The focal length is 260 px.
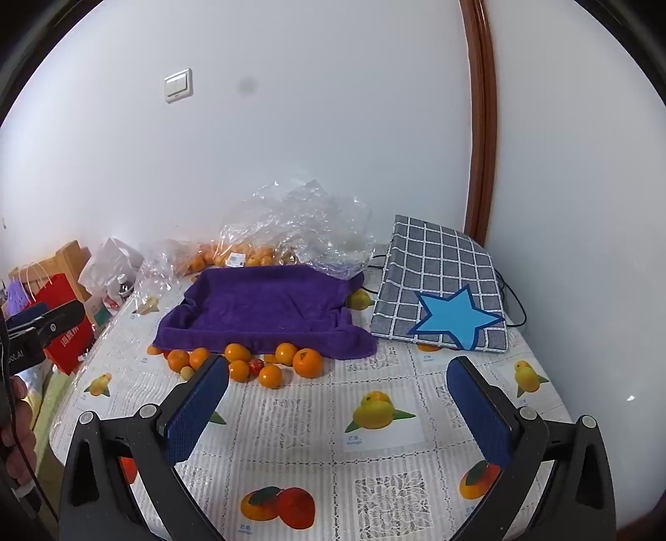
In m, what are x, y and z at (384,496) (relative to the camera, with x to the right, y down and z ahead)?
(0.050, 0.230, 0.203)

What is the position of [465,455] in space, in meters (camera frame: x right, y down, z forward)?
(0.152, 0.205, 0.227)

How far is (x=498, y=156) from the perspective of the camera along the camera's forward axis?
50.6cm

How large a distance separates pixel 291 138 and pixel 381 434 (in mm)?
642

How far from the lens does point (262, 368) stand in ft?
1.152

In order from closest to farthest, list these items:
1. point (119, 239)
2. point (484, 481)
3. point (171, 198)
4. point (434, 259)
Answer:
1. point (484, 481)
2. point (434, 259)
3. point (171, 198)
4. point (119, 239)

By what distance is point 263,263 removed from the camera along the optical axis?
1.957 feet

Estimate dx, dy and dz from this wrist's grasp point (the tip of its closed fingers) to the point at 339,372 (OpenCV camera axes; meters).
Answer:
(0.000, 0.093, 0.230)

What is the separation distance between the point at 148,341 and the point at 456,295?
60.7cm

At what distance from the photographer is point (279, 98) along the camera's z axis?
50.1 cm

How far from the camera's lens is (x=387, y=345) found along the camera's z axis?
393 millimetres

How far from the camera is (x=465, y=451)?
23.2 cm

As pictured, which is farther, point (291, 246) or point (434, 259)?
point (291, 246)

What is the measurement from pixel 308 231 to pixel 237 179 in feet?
0.850

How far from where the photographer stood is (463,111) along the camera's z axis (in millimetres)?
511

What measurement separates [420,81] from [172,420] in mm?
741

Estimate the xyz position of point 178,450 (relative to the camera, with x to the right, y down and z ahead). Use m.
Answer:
(-0.052, 0.055, 0.059)

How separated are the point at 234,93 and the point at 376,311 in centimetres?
62.4

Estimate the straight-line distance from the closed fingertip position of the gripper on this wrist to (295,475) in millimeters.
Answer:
212

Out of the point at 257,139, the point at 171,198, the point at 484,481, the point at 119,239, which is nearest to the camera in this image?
the point at 484,481

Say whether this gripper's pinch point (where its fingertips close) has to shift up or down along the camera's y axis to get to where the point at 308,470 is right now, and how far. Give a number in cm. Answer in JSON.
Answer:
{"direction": "down", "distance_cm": 17.6}

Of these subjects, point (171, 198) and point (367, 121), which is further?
point (171, 198)

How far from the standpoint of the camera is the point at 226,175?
23.70 inches

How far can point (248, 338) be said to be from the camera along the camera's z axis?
379mm

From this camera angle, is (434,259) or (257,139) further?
(257,139)

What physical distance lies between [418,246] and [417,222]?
0.263ft

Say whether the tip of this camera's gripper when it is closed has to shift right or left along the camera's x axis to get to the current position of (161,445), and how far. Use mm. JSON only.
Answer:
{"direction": "left", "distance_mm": 55}
